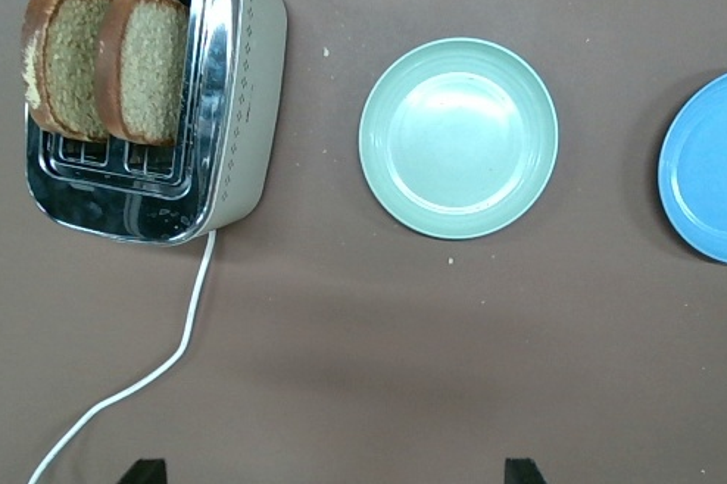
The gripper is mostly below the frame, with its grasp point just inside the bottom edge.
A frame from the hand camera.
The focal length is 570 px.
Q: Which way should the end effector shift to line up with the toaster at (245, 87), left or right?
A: To line up with the toaster at (245, 87), the gripper must shift left.
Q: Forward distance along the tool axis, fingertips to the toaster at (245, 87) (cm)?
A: Moving straight along its axis, the tool tip reaches the level of the toaster at (245, 87) after 31.0 cm.
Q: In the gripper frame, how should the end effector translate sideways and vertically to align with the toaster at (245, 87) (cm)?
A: The sideways and vertical offset from the gripper's axis to the toaster at (245, 87) is 9.4 cm left and 17.0 cm up.
